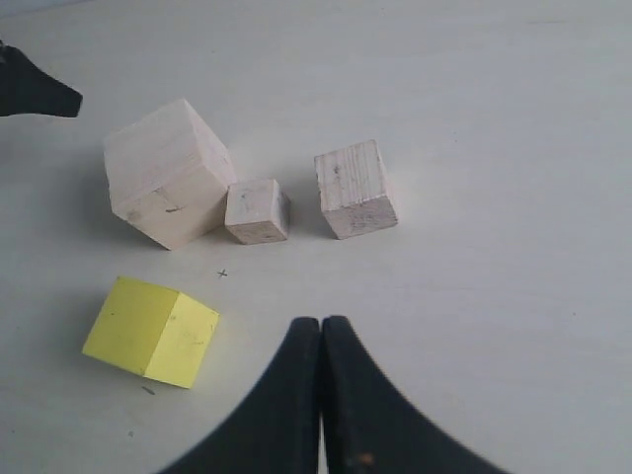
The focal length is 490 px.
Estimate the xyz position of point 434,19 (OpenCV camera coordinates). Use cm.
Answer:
(11.2, -18.5, 45.7)

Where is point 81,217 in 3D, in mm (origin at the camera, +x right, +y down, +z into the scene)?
(-236, 0, 497)

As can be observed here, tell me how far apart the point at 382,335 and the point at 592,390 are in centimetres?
12.8

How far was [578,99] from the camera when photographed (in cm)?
37.3

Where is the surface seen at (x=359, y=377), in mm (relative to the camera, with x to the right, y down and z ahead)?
(8, 28, 87)

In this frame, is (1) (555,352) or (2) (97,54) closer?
(1) (555,352)

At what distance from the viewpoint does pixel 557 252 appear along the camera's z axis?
329 millimetres

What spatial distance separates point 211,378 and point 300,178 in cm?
17.9

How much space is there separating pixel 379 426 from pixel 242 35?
0.529 meters

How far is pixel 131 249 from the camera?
457mm

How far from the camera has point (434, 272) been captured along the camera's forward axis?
1.150 ft

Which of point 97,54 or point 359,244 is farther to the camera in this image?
point 97,54

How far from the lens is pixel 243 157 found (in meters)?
0.460

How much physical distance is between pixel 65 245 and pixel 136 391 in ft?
0.598

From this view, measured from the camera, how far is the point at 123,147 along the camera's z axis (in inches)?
15.85

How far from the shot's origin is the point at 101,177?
515 mm

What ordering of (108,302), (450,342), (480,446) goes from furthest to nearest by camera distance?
(108,302) → (450,342) → (480,446)

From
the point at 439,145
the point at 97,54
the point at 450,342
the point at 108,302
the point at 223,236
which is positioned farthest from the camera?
the point at 97,54

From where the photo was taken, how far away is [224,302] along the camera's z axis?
15.69 inches

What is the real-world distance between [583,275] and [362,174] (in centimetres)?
15.8

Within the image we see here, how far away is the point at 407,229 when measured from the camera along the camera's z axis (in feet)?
1.222

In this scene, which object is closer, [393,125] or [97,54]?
[393,125]

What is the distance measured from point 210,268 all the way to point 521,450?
26.4 centimetres
